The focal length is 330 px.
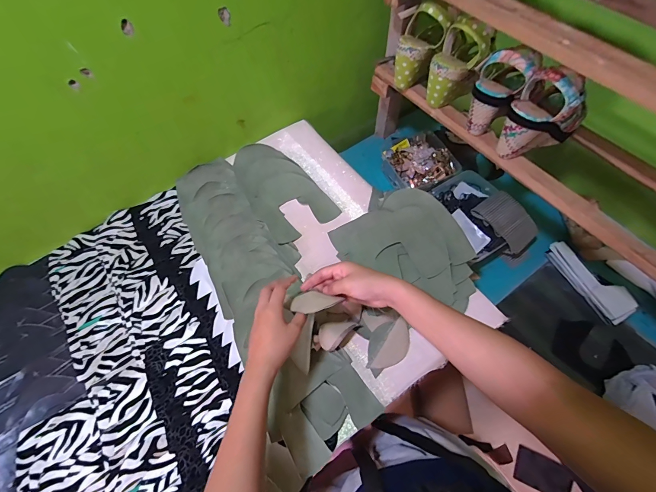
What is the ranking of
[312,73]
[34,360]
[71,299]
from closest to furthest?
[34,360]
[71,299]
[312,73]

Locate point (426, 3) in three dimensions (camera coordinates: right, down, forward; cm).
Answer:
(17.3, -42.8, 58.7)

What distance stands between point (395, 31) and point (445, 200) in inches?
15.60

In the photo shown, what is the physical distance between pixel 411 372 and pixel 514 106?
459 millimetres

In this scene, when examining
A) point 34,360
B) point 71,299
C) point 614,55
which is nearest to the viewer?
point 614,55

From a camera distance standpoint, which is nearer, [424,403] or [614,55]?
[614,55]

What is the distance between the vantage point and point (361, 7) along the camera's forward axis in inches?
27.42

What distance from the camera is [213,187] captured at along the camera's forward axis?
0.702 meters

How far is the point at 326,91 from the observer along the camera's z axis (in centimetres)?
81.0

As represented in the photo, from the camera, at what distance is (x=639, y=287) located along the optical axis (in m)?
0.741

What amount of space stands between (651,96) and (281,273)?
560 millimetres

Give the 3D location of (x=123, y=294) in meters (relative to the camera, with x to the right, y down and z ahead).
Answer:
(-0.375, 0.089, 0.586)

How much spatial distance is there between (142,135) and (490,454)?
136.0 centimetres

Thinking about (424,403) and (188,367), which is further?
(424,403)

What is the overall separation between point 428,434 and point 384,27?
32.52 inches

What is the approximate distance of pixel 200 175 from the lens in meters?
0.715

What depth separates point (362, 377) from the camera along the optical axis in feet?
1.742

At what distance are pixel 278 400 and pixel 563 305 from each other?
0.704 meters

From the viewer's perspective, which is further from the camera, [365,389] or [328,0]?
[328,0]

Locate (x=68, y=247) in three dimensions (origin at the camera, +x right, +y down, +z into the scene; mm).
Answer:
(-526, 5, 648)

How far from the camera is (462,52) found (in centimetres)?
70.8

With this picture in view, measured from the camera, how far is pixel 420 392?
1.193 metres

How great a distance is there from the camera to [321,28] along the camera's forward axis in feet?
2.241
